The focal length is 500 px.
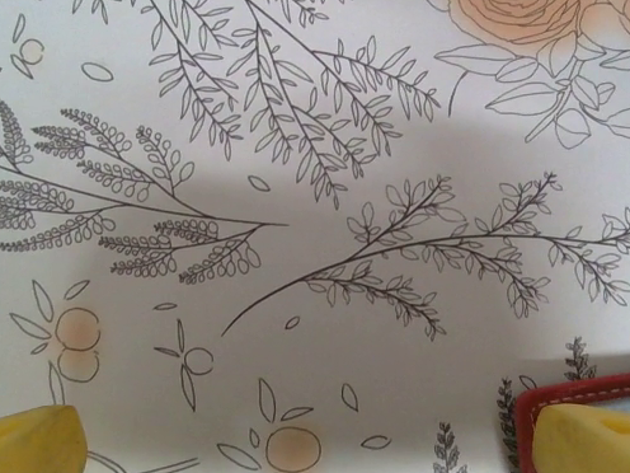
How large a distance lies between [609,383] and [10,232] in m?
0.146

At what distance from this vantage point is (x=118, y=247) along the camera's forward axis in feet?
0.385

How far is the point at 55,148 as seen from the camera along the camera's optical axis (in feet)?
0.388

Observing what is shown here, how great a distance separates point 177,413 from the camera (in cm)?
11.6

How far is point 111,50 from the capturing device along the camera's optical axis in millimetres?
120

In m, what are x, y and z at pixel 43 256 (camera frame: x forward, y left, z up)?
(0.117, 0.064, -0.005)

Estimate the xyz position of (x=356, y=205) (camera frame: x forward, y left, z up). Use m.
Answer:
(0.119, -0.010, 0.007)

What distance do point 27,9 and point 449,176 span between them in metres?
0.110

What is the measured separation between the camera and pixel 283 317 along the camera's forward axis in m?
0.117

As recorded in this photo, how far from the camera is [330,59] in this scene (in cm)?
12.0

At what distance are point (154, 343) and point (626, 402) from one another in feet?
0.370

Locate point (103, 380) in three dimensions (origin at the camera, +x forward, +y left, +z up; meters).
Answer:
(0.116, 0.050, -0.034)

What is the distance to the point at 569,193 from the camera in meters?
0.119

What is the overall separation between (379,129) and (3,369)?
106 mm

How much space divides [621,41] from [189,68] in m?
0.107

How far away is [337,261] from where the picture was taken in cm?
11.8

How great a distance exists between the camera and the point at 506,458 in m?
0.116

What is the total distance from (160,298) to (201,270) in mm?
12
